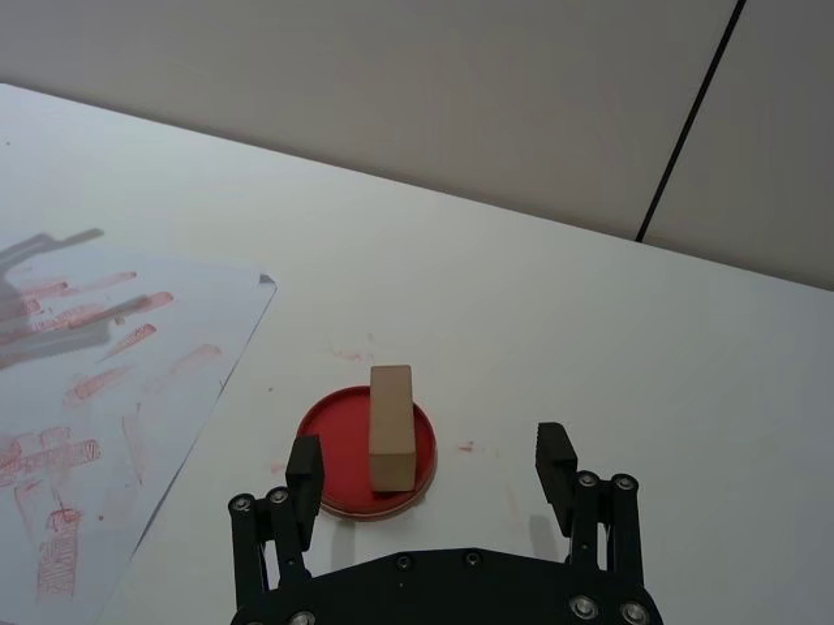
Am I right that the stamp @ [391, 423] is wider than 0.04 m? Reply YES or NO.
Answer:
NO
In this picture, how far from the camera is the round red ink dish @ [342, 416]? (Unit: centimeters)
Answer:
It's about 25.9 cm away.
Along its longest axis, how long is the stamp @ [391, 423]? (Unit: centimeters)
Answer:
Around 5.6 cm, longest side.
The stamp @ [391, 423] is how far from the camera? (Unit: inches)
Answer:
About 8.5 in.
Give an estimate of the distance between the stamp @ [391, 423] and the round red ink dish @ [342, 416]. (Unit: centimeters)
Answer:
Roughly 5.1 cm in a straight line.
